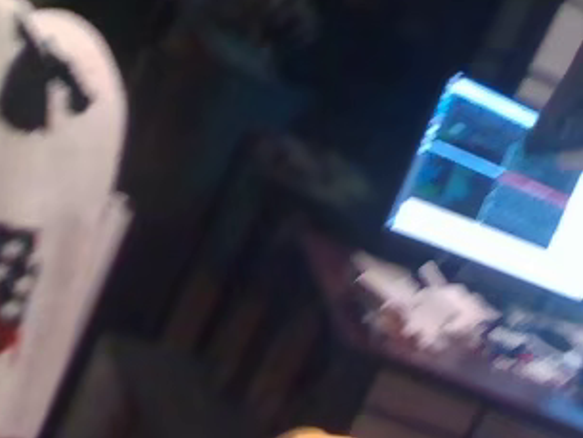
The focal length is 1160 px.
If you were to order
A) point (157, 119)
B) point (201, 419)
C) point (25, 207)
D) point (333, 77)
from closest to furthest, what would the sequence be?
point (25, 207) < point (201, 419) < point (157, 119) < point (333, 77)

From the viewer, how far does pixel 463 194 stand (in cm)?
322.6

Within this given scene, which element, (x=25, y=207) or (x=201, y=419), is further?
(x=201, y=419)

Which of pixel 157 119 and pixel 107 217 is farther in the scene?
pixel 157 119

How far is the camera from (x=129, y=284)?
3622 mm

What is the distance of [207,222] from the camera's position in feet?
11.698

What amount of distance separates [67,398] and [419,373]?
0.761m

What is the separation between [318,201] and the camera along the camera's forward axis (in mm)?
3358

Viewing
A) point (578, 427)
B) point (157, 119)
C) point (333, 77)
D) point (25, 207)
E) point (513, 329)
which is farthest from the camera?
point (333, 77)

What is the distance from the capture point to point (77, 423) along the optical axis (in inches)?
94.51

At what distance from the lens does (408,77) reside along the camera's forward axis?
408.3 cm

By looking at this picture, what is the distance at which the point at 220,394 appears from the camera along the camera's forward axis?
2.431m

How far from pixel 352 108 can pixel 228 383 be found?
153.4cm

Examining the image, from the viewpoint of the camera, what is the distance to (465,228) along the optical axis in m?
3.247

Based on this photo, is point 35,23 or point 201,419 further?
point 201,419

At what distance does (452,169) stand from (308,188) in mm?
453

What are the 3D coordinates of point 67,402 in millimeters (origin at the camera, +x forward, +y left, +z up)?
(2499, 475, -391)

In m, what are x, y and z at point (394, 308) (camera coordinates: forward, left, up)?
(2.800, -0.249, -0.217)

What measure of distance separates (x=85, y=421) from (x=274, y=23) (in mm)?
1920

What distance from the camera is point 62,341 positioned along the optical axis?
1.306 meters

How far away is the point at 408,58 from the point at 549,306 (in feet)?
3.809

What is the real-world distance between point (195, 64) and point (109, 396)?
1563mm

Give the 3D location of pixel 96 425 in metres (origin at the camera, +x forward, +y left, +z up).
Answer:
(2.303, 0.383, -0.406)
